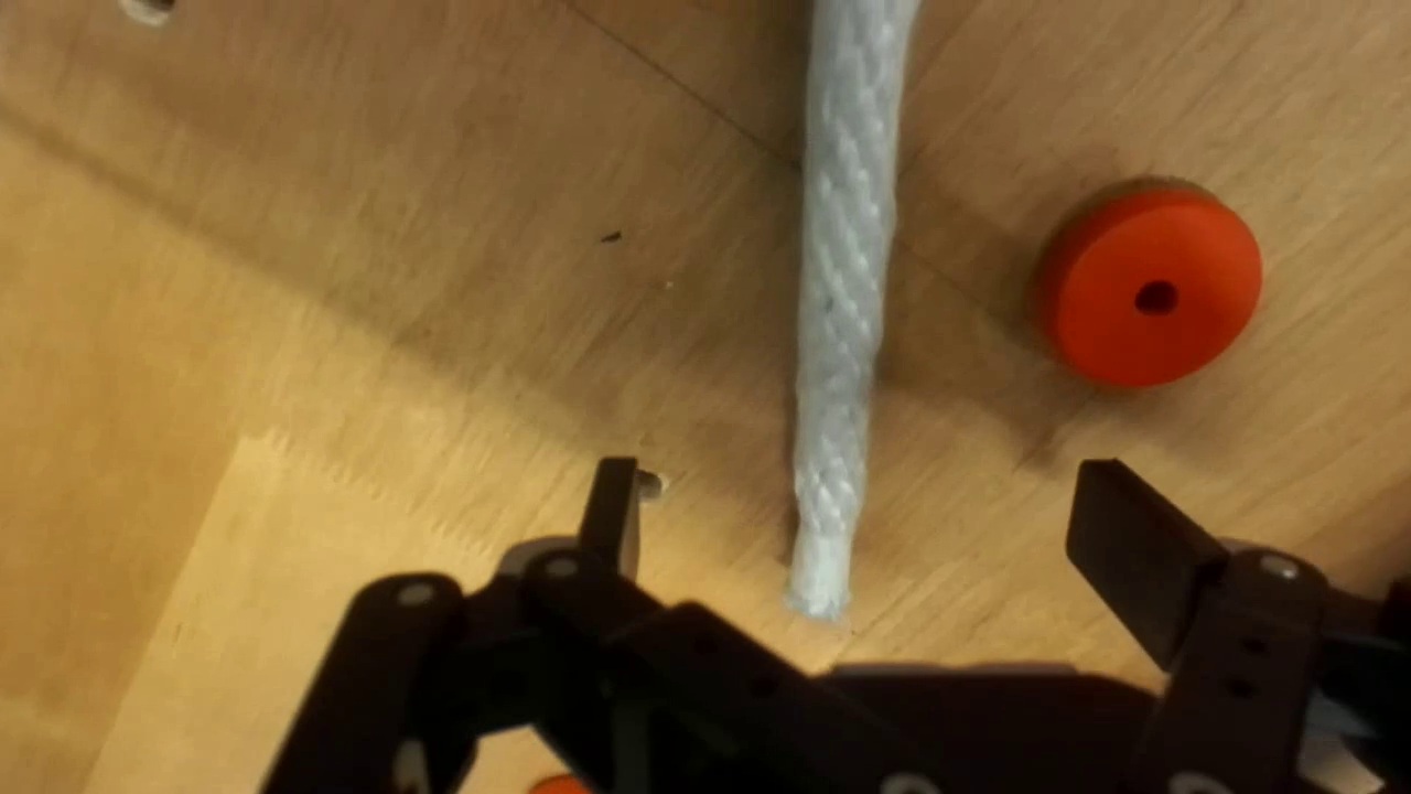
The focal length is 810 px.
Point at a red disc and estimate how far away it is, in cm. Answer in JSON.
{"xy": [1153, 266], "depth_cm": 14.9}
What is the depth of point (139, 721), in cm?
25.3
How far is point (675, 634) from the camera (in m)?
0.092
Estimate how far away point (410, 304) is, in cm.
17.2
